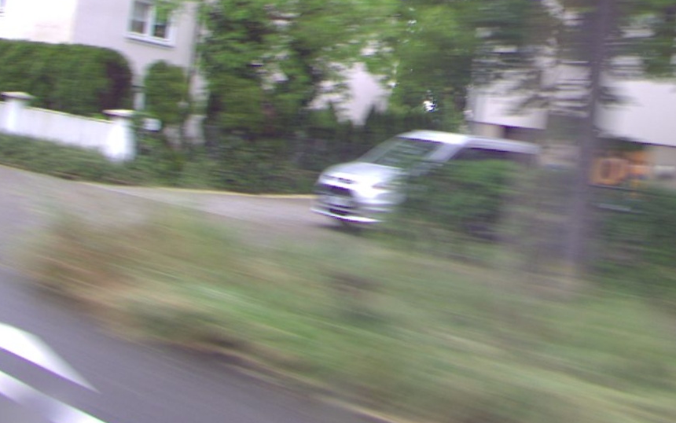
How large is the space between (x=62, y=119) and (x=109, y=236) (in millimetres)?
11290

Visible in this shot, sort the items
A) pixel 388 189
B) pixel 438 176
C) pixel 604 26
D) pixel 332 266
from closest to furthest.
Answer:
pixel 332 266 < pixel 604 26 < pixel 438 176 < pixel 388 189

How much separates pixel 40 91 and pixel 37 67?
1.70 feet

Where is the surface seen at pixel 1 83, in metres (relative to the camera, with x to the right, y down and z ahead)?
(-7.36, -2.80, 19.06)

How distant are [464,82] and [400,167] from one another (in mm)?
1528

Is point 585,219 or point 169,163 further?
point 169,163

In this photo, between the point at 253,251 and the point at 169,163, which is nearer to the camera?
the point at 253,251

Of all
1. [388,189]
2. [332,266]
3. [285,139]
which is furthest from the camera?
[285,139]

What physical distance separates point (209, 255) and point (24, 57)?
44.5 ft

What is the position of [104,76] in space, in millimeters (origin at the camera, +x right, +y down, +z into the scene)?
(-4686, -2705, 17067)

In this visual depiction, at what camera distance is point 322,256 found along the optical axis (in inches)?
270

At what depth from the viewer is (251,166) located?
18084mm

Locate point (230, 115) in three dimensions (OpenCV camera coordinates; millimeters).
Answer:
(-2247, -2003, 17458)

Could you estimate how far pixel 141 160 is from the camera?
15979 mm

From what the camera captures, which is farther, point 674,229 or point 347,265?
point 674,229

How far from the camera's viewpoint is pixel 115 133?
16.0 m

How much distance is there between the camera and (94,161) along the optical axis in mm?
15815

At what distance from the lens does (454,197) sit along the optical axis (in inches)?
396

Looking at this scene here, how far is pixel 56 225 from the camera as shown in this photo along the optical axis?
7.34m

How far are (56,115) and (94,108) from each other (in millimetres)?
1227

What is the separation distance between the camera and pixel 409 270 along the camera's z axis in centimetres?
715

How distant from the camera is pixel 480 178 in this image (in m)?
9.73

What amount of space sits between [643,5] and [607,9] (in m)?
2.34
